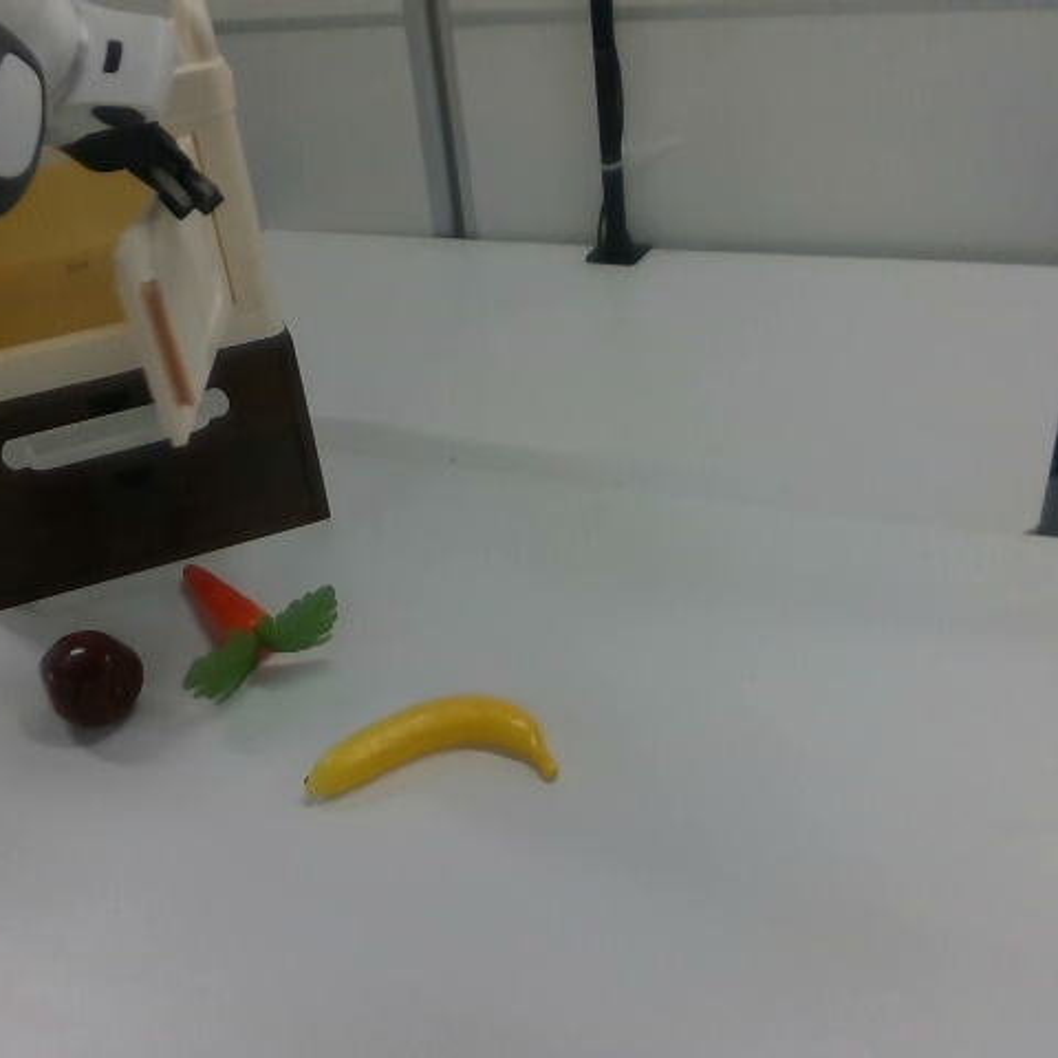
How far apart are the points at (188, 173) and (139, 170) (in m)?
0.066
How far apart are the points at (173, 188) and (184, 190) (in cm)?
0.8
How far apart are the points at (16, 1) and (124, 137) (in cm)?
13.8
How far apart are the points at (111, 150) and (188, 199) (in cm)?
6.7
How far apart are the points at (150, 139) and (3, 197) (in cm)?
17.3
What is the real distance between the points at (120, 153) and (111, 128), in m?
0.024
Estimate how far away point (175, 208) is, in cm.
96.7
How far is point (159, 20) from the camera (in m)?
0.858
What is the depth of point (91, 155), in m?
0.920
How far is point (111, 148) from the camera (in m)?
0.920
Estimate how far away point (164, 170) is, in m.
0.960
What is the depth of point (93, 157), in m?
0.923
